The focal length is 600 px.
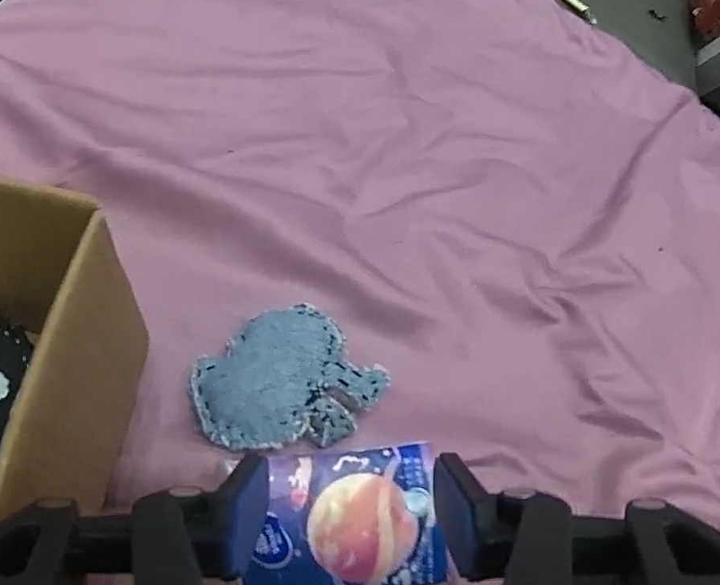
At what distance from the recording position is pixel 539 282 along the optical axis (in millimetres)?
282

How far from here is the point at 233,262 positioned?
0.808 feet

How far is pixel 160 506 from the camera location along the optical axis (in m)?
0.090

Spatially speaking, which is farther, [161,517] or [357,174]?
[357,174]

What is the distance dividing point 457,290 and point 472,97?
0.458ft

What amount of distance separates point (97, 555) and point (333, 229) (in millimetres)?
199

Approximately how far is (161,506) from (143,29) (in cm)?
29.4

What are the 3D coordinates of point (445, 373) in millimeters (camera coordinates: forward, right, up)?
(245, 36, -34)

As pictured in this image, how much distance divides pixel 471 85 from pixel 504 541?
0.306 m

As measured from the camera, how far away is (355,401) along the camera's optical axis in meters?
0.206

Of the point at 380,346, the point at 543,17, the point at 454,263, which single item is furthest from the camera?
the point at 543,17

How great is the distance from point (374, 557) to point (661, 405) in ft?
0.541

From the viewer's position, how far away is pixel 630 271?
301 millimetres

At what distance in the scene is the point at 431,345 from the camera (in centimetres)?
25.1

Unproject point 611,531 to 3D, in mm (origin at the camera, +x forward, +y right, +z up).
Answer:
(89, 43, -40)

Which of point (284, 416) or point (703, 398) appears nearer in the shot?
point (284, 416)

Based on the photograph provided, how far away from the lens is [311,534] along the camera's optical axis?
178 mm

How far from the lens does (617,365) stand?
0.260 m

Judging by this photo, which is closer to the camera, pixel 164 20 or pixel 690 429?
pixel 690 429

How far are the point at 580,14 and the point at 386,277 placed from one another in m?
0.391

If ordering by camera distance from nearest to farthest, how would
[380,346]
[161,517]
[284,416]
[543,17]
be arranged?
[161,517]
[284,416]
[380,346]
[543,17]

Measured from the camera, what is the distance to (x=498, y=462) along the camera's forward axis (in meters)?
0.226

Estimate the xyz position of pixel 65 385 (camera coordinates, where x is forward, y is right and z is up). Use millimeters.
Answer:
(127, -70, -21)
